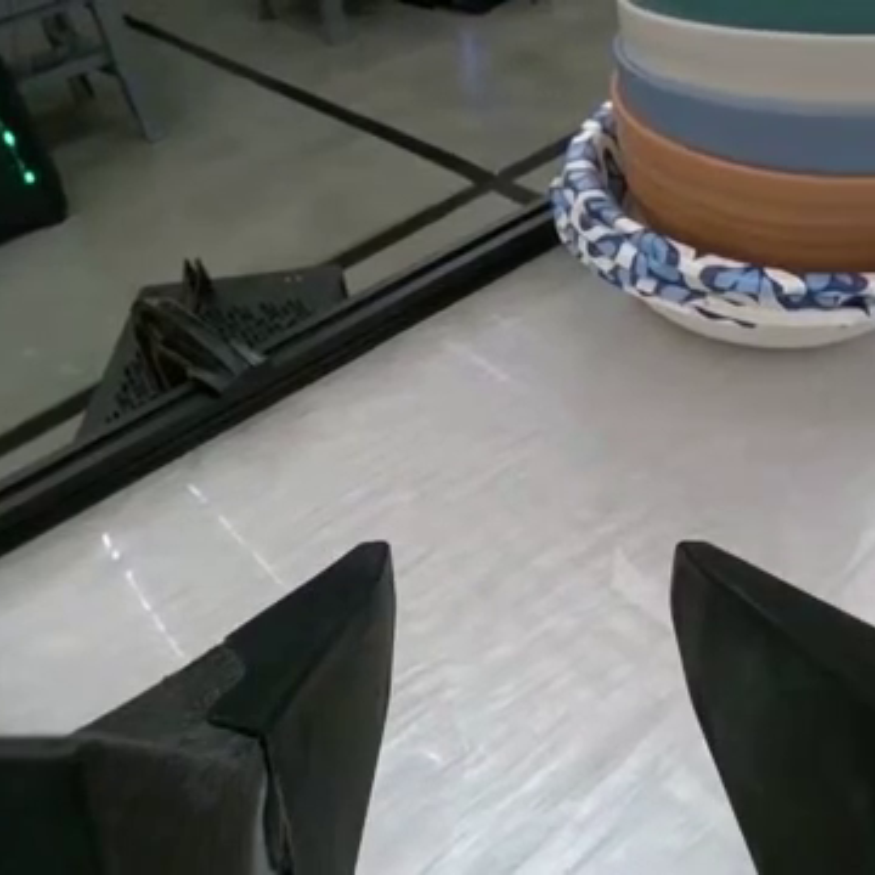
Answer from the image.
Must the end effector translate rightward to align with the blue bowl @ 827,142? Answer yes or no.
Yes.

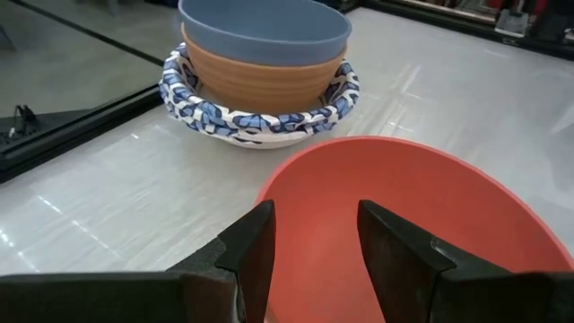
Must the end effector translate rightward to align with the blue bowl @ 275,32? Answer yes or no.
No.

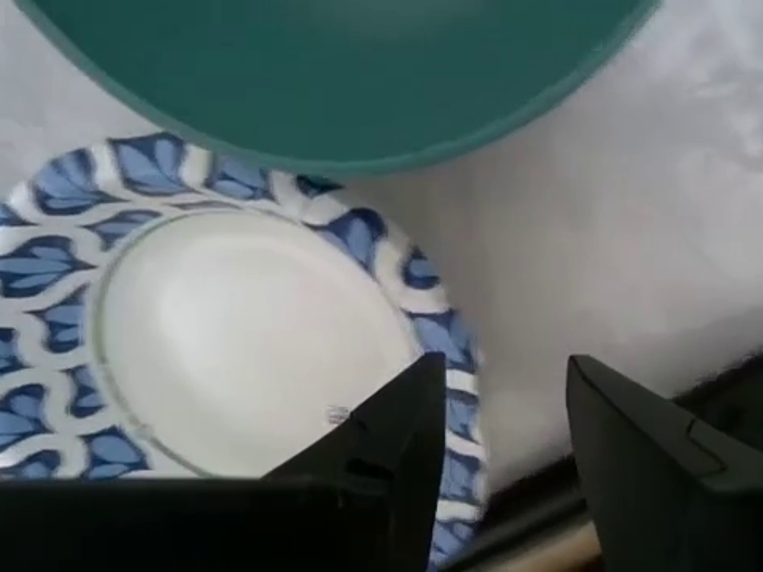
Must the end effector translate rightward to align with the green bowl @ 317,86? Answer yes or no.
No.

